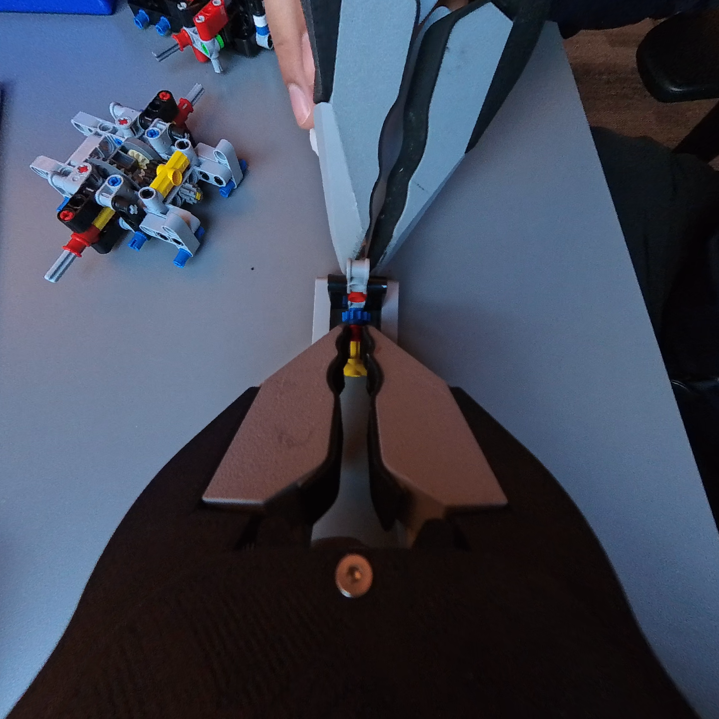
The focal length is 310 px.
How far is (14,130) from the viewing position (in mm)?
178

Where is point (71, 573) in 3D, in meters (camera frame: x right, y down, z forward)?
(-0.118, 0.088, 0.127)

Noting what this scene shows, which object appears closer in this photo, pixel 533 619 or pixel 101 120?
pixel 533 619

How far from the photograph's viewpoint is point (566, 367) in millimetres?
158

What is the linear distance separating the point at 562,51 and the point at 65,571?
400mm

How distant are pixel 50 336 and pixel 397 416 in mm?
176

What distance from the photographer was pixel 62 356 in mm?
148

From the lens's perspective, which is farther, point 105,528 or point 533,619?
point 105,528

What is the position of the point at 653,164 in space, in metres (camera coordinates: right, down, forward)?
(0.281, -0.187, 0.300)

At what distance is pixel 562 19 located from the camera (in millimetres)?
217

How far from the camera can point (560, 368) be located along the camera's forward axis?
0.517 ft

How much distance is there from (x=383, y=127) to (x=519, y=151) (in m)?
0.121

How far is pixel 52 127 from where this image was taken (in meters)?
0.179

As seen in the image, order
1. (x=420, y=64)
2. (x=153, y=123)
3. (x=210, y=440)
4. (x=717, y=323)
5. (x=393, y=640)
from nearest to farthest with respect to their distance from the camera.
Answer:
(x=393, y=640) → (x=210, y=440) → (x=420, y=64) → (x=153, y=123) → (x=717, y=323)

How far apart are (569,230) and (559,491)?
0.168 metres

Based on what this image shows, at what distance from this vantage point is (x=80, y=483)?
0.445ft

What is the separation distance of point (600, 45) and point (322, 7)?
1778 mm

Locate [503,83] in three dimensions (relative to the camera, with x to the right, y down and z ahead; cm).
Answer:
(5.5, -10.6, 12.0)

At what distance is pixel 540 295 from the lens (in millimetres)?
167

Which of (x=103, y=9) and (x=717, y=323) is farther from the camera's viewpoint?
(x=717, y=323)

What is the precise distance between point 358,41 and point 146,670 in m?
0.154

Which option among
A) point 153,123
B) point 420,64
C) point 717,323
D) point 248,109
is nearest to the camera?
point 420,64

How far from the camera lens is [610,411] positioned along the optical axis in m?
0.153
